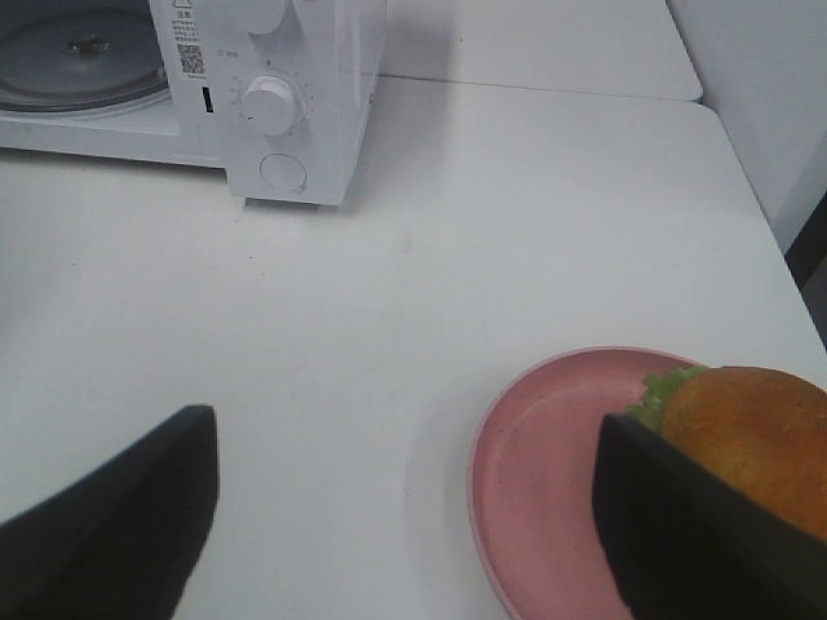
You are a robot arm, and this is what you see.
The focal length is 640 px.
<question>Which horizontal and vertical shift centers the end effector on the pink plate at (544, 478)?</question>
<answer>Right: 7.9 cm, down: 16.5 cm</answer>
<question>How much space is there between your fingertips and the burger at (756, 439)?</question>
<answer>22.9 cm</answer>
<question>Moving forward 9 cm along where it's aimed, does the hand stay short of the pink plate at (544, 478)?</question>
<answer>Yep</answer>
